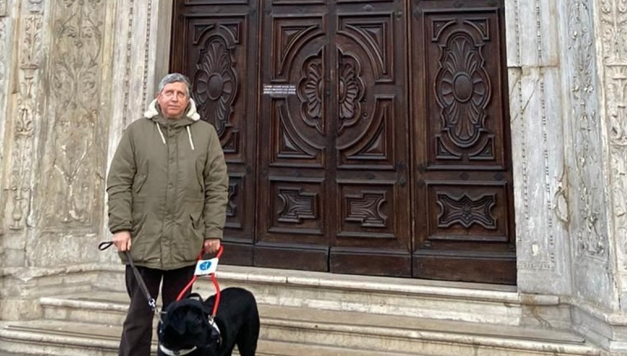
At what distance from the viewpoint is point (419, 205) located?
515cm

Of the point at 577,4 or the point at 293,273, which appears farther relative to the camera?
the point at 293,273

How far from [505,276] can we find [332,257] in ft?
4.94

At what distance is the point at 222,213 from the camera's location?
348 cm

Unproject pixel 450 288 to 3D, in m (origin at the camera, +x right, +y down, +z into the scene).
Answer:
(1.09, 0.89, 4.58)

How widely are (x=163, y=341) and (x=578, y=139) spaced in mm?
3328

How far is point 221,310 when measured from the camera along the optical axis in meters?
3.18

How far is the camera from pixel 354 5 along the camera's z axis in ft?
18.0

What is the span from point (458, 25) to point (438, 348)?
9.51ft

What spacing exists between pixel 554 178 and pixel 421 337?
65.5 inches

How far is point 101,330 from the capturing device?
176 inches

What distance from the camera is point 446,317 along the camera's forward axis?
4.52m

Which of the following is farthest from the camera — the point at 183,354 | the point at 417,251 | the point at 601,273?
the point at 417,251

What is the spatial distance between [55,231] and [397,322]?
3.17 metres

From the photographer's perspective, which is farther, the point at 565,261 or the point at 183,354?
the point at 565,261

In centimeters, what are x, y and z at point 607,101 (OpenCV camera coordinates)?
(202, -52, 395)

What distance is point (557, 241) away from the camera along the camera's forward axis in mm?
4504

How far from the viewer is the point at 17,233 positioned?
4920 mm

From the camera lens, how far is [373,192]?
5.28 meters

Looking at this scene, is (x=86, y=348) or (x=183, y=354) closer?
(x=183, y=354)

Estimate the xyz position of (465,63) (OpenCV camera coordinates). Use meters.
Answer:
(1.39, -1.05, 5.21)

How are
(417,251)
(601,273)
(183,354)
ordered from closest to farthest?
(183,354), (601,273), (417,251)

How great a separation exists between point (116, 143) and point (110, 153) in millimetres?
126
